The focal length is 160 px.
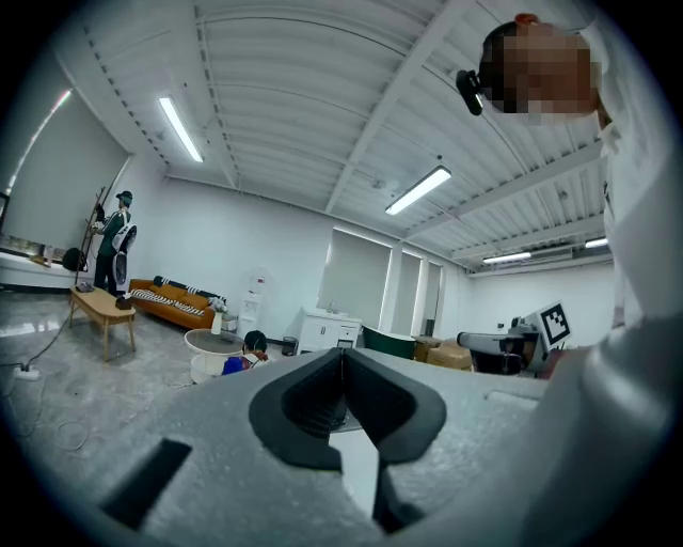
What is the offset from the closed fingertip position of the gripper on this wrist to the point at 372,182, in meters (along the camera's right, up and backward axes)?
(0.403, 1.142, -1.750)

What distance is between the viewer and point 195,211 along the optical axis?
2.433 meters

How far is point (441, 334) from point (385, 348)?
7.924 ft

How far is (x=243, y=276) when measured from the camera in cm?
267.5

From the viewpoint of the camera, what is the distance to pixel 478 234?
2.713 m

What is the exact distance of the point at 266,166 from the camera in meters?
2.219

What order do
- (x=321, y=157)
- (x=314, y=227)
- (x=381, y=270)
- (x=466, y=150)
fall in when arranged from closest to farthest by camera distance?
(x=466, y=150), (x=321, y=157), (x=314, y=227), (x=381, y=270)

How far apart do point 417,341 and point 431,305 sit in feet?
5.100

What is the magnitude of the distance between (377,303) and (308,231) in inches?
87.06

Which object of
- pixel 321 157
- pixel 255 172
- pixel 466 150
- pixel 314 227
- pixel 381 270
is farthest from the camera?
pixel 381 270

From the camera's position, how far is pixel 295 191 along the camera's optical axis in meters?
2.867

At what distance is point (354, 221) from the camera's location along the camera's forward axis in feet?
10.684

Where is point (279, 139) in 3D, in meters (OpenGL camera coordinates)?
(-0.793, 1.680, -1.684)

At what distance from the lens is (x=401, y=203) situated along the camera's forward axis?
2120mm

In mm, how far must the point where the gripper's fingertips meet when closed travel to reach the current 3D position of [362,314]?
3518

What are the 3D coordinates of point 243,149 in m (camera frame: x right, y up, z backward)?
(-1.435, 1.785, -1.857)

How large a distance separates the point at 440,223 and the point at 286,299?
316.5 centimetres

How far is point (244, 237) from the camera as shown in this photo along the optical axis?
274.0 centimetres

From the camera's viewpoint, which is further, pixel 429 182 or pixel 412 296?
pixel 412 296

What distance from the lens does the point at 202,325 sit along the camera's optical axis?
1.803m

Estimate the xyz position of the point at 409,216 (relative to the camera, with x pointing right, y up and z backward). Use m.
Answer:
(1.355, 1.030, -2.939)

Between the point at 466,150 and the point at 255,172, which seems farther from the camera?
the point at 255,172

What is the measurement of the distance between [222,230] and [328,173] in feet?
7.195

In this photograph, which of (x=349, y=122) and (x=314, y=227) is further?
(x=314, y=227)

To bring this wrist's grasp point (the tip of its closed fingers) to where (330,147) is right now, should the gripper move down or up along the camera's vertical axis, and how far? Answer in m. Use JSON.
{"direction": "up", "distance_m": 1.584}

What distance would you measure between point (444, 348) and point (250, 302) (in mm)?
3487

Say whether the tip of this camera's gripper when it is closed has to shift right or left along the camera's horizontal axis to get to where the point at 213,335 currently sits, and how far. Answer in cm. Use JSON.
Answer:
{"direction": "left", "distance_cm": 129.1}
